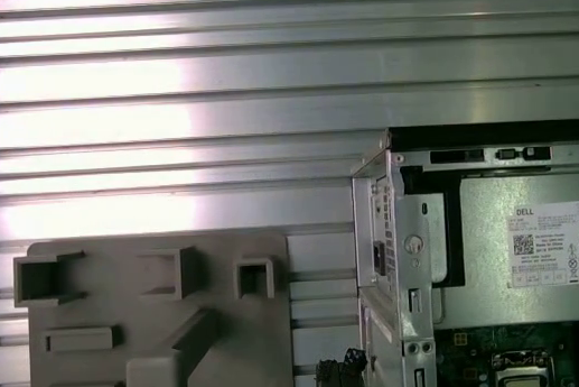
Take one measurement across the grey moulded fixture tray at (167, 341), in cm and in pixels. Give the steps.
Actual size ≈ 21.8 cm
Edges: (30, 356), (290, 345)
Size in pixels = √((290 - 30)² + (356 - 345)²) = 260 px
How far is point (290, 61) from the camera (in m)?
0.387
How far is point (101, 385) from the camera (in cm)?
35.9
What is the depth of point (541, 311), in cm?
22.6
